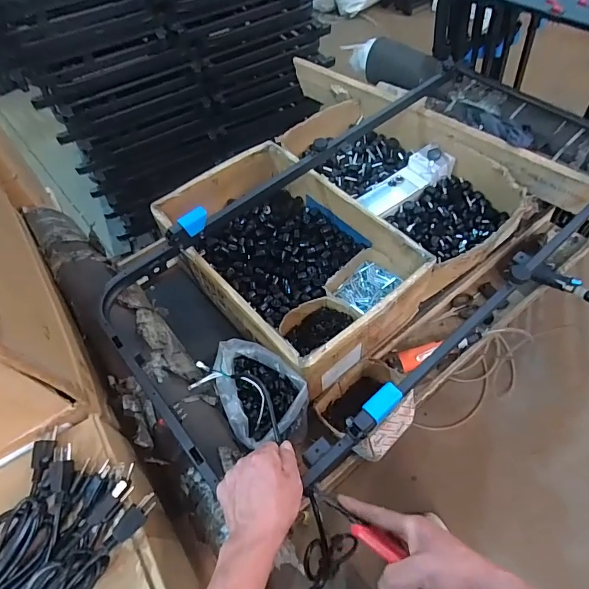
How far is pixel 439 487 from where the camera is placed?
1.333m

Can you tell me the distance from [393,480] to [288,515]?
1038mm

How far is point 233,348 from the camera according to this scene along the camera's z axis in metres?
0.724

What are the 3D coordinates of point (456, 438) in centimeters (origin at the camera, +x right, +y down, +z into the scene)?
(55.5, 49.2, 141.5)

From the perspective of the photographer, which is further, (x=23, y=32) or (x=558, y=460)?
(x=558, y=460)

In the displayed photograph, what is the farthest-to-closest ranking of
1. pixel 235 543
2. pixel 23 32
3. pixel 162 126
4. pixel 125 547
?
1. pixel 162 126
2. pixel 23 32
3. pixel 125 547
4. pixel 235 543

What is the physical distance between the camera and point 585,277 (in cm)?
179.1

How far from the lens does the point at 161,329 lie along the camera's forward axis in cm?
74.5

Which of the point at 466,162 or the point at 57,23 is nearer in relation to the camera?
the point at 466,162

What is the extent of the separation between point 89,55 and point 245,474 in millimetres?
1362

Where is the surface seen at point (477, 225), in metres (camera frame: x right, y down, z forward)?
(0.447, -0.167, 1.005)

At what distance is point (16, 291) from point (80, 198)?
2126 mm

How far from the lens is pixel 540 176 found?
957mm

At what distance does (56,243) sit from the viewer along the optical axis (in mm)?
856

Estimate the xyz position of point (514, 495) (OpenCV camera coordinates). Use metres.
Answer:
(0.712, 0.653, 1.338)

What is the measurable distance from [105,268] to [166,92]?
37.27 inches

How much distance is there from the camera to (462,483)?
1.347 meters

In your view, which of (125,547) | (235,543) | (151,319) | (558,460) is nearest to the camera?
(235,543)

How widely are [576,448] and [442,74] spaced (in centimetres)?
128.0

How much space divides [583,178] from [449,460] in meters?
0.948

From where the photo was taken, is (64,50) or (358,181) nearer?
(358,181)

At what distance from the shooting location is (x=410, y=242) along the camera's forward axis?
2.649 ft

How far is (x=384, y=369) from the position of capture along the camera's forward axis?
81.8cm
